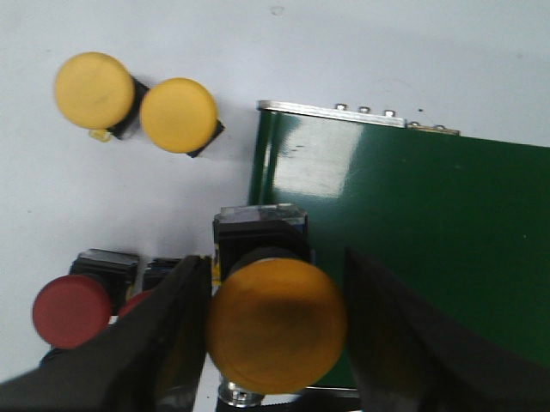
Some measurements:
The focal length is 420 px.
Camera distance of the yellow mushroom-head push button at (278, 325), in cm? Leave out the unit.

11

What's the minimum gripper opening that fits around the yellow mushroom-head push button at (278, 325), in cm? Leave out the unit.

4

